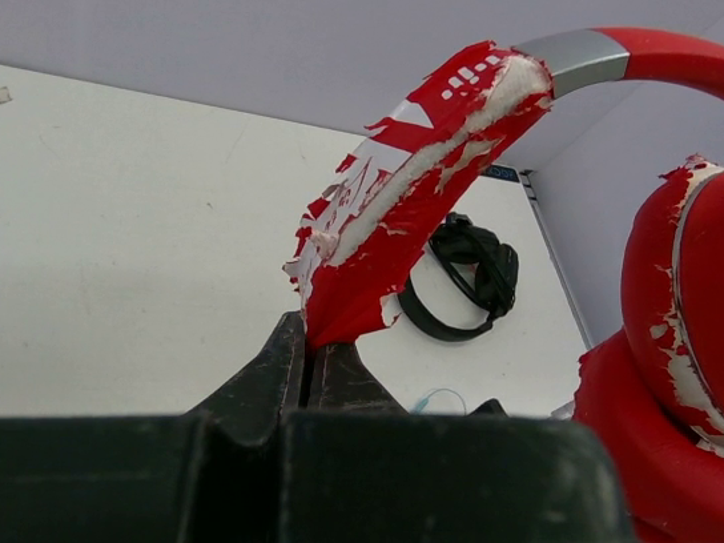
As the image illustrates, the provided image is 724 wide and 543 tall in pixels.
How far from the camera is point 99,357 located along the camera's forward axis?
504 mm

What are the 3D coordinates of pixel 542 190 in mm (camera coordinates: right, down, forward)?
(352, -157, 1036)

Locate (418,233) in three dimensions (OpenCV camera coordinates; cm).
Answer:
(1.2, -0.8, 11.0)

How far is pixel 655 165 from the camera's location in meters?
0.844

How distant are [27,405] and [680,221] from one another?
516 mm

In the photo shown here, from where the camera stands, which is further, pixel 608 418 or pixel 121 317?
pixel 121 317

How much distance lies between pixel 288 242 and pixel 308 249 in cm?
56.2

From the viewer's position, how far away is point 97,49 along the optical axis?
0.614m

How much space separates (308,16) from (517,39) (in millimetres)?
299

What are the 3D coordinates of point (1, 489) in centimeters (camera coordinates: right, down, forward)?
(-2.2, 1.3, 3.1)

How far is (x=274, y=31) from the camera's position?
64.4 centimetres

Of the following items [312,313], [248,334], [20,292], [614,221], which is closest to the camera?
[312,313]

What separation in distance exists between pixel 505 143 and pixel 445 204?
1.6 centimetres

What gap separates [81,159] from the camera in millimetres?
594

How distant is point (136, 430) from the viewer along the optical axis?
34 mm

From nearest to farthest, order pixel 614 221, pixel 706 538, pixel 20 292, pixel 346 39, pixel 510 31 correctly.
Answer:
pixel 706 538 → pixel 20 292 → pixel 346 39 → pixel 510 31 → pixel 614 221

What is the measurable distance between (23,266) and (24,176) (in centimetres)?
11.2

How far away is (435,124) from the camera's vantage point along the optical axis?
3.98 inches

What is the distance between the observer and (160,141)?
65.6cm

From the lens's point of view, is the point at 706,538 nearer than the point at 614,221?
Yes

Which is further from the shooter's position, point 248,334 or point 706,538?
point 248,334

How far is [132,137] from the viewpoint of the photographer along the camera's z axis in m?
0.639

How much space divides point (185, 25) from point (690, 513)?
65.9 cm
